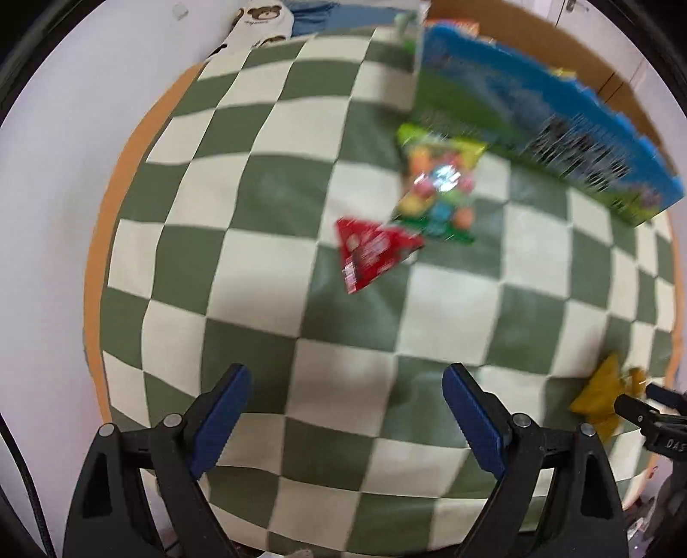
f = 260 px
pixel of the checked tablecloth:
(258, 274)
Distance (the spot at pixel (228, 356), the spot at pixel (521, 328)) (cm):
25
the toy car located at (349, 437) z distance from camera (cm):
Toy car not visible.
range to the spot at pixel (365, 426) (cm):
19
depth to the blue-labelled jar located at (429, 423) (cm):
Blue-labelled jar not visible.
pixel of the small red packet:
(369, 250)
